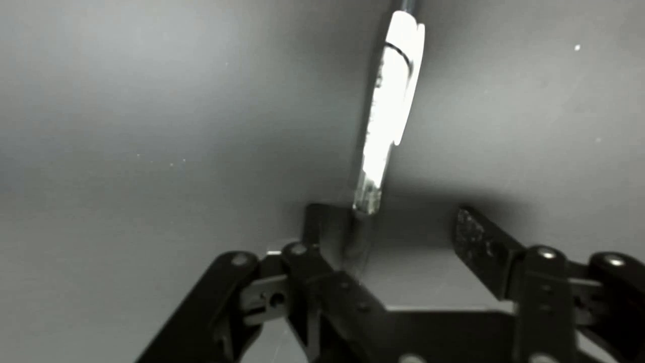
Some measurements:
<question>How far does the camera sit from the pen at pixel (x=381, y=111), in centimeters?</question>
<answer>14.9 centimeters</answer>
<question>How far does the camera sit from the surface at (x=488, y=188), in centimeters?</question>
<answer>16.3 centimeters</answer>
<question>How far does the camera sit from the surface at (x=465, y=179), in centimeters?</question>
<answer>16.2 centimeters</answer>
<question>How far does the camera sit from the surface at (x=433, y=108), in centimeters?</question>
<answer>15.2 centimeters</answer>
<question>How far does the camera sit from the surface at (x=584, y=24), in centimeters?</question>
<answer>13.9 centimeters</answer>
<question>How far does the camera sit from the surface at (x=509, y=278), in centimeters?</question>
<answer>10.1 centimeters</answer>
